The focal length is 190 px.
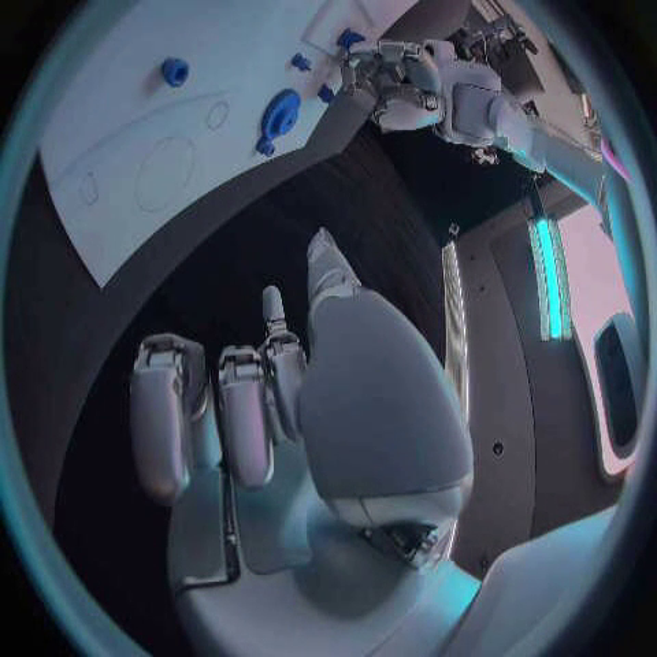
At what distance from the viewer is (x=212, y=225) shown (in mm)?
252

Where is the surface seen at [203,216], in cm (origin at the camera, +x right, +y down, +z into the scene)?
(-17.4, -12.9, 21.6)

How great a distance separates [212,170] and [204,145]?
0.04 meters

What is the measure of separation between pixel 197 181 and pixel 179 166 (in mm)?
38

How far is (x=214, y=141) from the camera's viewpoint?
12.7 centimetres

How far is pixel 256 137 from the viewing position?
0.18m

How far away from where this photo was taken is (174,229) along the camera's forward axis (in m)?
0.17

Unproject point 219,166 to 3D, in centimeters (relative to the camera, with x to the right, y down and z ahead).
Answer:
(-11.9, -14.9, 16.2)

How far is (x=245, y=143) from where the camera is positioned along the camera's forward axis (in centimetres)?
16.9

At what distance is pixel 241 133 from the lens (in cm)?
15.0

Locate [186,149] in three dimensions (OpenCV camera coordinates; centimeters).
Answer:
(-11.9, -12.5, 10.6)

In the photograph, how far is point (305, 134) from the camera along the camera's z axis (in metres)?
0.28

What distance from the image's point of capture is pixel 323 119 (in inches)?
11.33

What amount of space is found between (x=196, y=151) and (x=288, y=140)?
186mm

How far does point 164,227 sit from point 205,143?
0.306 feet

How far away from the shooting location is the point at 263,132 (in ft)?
0.57
